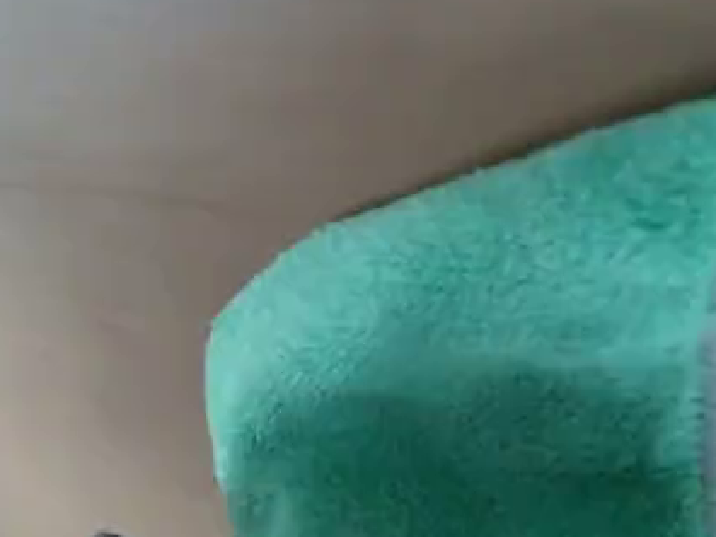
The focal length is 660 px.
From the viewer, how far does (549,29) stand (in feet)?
0.290

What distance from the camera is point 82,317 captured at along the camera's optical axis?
18.0cm

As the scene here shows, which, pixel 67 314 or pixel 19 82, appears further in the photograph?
pixel 67 314

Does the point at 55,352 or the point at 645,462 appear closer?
the point at 645,462

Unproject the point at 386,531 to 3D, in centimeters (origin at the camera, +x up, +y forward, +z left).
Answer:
(-3.9, 9.8, -0.4)

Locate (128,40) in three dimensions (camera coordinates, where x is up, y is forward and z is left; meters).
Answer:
(0.039, 0.113, 0.040)

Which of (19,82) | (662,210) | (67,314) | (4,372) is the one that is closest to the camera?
(662,210)

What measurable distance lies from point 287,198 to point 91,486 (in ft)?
0.666

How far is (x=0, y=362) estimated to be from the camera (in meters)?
0.219

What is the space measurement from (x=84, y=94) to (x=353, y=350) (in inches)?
2.82

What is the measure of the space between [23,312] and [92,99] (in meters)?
0.093

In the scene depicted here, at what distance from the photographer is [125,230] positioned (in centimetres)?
14.8

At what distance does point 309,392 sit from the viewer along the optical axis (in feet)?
0.350

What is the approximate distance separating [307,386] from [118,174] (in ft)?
0.210

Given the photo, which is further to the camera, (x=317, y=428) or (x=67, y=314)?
(x=67, y=314)

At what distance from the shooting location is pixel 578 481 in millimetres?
95

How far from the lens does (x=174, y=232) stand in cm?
14.2

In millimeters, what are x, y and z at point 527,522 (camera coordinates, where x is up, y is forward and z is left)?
(-37, 95, -24)

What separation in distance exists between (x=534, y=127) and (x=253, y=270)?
68mm

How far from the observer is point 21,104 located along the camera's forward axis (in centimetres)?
13.2

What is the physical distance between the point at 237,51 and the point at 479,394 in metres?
0.067

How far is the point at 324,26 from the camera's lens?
9.9 centimetres

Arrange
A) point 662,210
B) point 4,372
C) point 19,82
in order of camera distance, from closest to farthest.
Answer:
point 662,210 < point 19,82 < point 4,372
